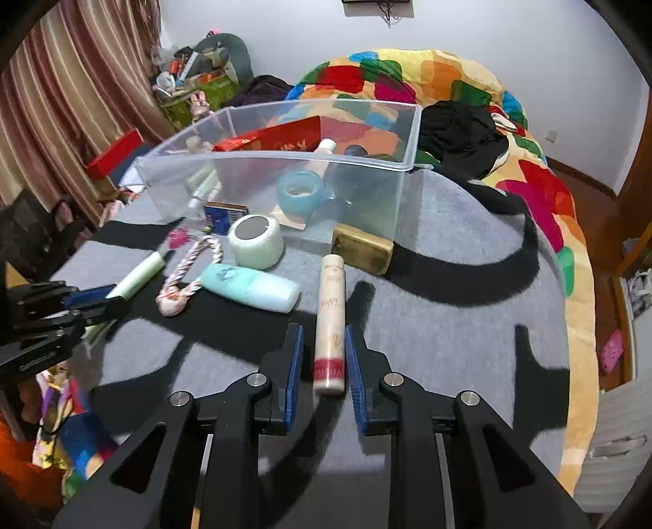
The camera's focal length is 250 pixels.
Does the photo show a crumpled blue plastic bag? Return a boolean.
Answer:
False
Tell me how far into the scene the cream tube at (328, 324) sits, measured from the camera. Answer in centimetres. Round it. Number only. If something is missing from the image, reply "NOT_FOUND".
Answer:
12
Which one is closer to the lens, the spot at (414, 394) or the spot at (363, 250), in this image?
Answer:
spot at (414, 394)
